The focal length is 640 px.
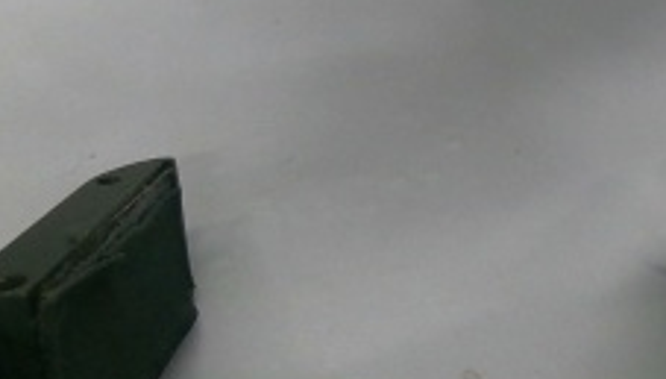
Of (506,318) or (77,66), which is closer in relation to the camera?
(506,318)

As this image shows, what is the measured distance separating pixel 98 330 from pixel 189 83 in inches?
2.34

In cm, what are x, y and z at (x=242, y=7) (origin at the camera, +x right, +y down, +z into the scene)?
(-1.7, -3.6, 12.8)

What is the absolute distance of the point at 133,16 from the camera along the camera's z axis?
13.0 centimetres

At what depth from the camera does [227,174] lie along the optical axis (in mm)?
113

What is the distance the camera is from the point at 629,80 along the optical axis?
11.4cm

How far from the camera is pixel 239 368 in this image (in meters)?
0.098

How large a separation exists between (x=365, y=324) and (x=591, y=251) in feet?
0.127

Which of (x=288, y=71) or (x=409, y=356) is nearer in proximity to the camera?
(x=409, y=356)

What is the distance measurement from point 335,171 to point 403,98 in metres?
0.019

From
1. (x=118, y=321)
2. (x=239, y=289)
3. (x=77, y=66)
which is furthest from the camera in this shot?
(x=77, y=66)

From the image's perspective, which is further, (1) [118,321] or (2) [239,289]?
(2) [239,289]

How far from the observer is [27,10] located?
5.21 inches

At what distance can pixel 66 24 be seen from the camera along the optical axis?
0.426 ft

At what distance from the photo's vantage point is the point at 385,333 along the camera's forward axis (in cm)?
9.8

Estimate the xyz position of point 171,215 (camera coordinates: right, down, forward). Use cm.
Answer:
(-2.2, 0.4, 9.0)

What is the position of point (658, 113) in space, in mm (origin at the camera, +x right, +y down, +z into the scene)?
(59, -14, 110)

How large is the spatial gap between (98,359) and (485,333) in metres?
0.055

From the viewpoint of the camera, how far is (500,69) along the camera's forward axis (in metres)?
0.117

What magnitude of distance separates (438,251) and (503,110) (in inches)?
1.17

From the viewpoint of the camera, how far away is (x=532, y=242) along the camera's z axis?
0.102m

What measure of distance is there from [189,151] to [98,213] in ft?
0.119

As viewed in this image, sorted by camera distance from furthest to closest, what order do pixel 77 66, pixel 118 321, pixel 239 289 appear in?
pixel 77 66
pixel 239 289
pixel 118 321
